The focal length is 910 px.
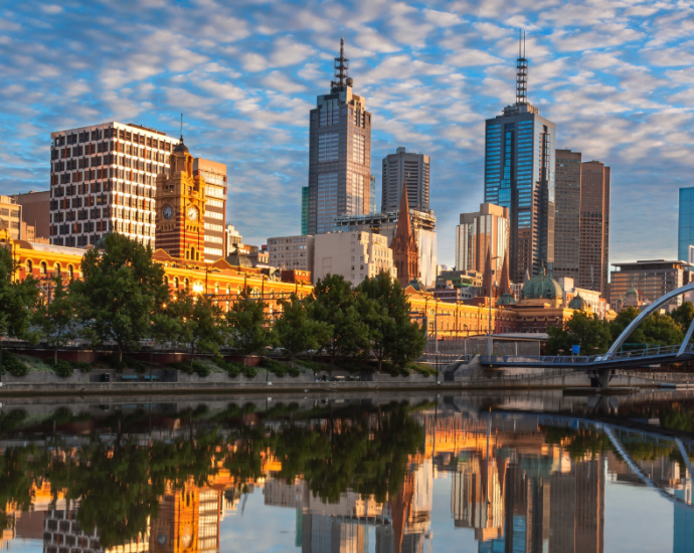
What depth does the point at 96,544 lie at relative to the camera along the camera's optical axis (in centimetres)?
2141

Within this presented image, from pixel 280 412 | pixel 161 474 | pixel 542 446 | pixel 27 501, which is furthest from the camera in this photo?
pixel 280 412

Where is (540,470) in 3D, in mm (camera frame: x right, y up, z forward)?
(7446, -7446, 35094)

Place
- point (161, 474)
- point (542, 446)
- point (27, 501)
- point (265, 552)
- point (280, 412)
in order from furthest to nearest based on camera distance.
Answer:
point (280, 412) > point (542, 446) > point (161, 474) > point (27, 501) > point (265, 552)

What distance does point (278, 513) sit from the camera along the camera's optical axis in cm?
2564

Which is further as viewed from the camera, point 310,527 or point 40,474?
point 40,474

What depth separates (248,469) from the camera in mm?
33375

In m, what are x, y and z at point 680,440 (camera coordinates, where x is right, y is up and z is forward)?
(18.95, -9.35, 51.88)

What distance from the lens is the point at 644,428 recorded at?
60.7m

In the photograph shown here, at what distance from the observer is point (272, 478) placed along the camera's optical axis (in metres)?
31.4

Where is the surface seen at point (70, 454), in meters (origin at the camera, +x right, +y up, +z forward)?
(-10.66, -6.90, 35.25)

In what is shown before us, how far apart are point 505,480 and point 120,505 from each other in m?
13.7

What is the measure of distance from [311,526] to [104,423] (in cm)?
2779

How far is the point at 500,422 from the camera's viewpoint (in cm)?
6150

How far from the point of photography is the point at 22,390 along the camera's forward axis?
69.3 m

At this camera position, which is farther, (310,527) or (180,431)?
(180,431)

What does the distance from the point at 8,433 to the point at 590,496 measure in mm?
26729

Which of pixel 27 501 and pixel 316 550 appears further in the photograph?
pixel 27 501

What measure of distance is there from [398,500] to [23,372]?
175 feet

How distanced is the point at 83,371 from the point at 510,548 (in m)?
63.5

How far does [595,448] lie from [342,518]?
912 inches

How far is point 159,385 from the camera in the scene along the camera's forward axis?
260 ft

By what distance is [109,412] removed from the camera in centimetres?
5753
